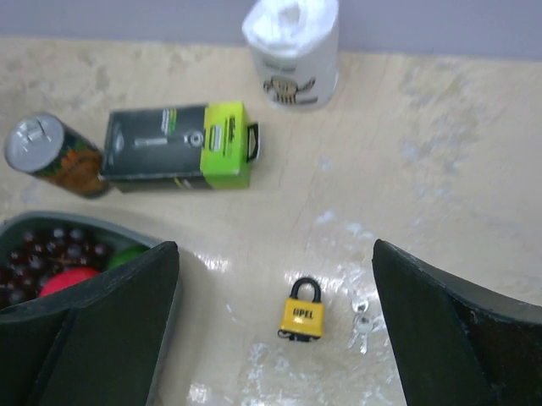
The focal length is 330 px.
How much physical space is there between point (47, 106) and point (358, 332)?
0.570 metres

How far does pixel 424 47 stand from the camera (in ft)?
1.472

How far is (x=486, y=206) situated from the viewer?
39.0 centimetres

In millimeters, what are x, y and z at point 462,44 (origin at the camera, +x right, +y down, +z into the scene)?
(243, -215, 432)

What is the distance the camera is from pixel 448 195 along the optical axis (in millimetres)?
400

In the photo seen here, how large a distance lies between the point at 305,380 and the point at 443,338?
323 millimetres

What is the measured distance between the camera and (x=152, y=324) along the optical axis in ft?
0.389

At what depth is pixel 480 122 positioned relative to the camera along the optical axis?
0.420 metres

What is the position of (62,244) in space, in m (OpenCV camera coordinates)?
(-0.260, 0.044, 0.398)

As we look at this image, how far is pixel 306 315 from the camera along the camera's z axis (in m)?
0.360

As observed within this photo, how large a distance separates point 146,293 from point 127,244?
34.4 centimetres

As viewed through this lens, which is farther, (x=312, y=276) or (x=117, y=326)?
(x=312, y=276)

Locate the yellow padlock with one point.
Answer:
(302, 310)

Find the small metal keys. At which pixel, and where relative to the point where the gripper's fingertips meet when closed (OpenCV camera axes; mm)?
(362, 325), offset (96, 114, 223)

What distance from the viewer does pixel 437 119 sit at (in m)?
0.428

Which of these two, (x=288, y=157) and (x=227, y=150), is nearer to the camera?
(x=227, y=150)

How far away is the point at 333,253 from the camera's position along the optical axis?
1.315 ft

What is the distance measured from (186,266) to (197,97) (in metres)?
0.246

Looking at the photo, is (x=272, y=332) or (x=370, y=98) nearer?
(x=272, y=332)
